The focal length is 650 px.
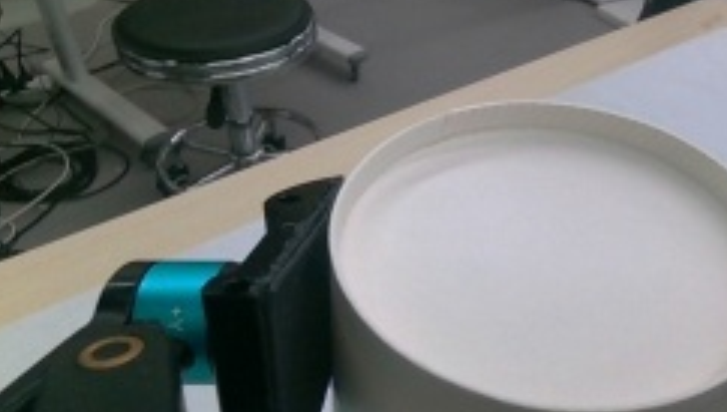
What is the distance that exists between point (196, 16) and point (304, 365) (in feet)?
3.627

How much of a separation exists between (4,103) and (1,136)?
0.143 m

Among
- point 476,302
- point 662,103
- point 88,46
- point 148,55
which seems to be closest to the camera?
point 476,302

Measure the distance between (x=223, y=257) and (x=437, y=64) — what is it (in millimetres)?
1608

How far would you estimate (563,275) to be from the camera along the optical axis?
3.07 inches

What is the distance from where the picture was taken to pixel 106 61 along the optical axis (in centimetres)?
195.2

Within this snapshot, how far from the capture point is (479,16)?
2122mm

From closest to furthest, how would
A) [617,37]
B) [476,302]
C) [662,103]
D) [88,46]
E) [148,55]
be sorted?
[476,302], [662,103], [617,37], [148,55], [88,46]

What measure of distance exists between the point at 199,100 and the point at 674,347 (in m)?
1.768

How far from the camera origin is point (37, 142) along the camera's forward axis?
1.542 m

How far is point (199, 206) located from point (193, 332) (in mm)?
333

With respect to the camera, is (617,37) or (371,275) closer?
(371,275)

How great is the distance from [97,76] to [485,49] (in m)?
1.071

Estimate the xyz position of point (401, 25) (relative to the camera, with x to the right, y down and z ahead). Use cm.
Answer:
(12.6, -56.9, 208.2)

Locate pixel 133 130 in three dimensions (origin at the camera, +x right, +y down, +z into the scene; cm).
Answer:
(-48.3, -16.1, 150.6)

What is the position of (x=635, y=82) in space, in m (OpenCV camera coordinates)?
(0.209, -0.095, 0.476)

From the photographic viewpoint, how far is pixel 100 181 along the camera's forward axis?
1504 mm

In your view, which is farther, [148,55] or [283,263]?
[148,55]

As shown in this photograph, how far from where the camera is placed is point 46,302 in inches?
13.63

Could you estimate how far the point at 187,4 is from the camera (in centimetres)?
115.3

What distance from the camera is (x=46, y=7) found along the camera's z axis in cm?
160.0

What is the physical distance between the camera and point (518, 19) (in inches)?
82.72
